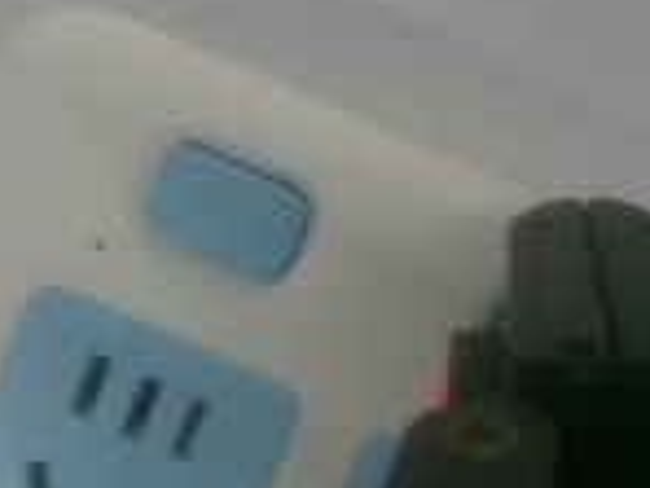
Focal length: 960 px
[request] In this picture, how far from the camera is the strip at [10, 151], in centimetres? Return JSON.
[reply] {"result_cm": 11.8}
[request] What's the camera's distance to the spot at pixel [432, 239], in centimetres? Return JSON.
[reply] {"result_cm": 10.9}
[request] Is the spot at pixel [103, 222] less than 5cm away from where the picture was taken? Return JSON.
[reply] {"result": false}
[request] How far off is the spot at pixel [590, 138] from whoever took this picture, in centimetres? Return JSON.
[reply] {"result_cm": 13.3}
[request] Say the depth of the spot at pixel [217, 393]. In centimetres, please. Return JSON.
[reply] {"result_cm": 11.5}
[request] closer to camera: the spot at pixel [296, 305] or the spot at pixel [608, 380]? Return JSON.
[reply] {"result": "spot at pixel [608, 380]"}
[request] Would you say the spot at pixel [292, 72] sits under 7cm away from the camera? Return JSON.
[reply] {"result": false}
